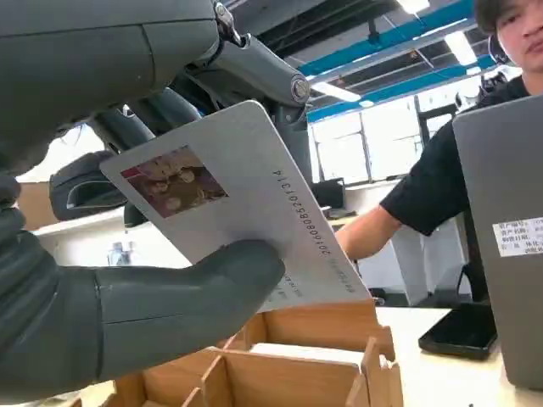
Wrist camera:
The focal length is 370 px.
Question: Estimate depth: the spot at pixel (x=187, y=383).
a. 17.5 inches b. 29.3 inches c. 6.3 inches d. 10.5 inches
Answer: d. 10.5 inches

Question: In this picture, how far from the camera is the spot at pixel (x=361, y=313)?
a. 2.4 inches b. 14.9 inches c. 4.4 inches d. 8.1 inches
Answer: d. 8.1 inches

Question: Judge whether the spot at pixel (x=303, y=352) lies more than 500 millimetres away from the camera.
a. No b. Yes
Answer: a. No

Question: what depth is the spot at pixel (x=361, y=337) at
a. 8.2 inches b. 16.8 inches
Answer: a. 8.2 inches

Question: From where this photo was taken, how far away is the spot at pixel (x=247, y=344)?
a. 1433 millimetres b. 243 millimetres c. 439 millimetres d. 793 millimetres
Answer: b. 243 millimetres

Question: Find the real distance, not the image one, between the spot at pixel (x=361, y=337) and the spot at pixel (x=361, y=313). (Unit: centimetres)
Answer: 1.5 centimetres

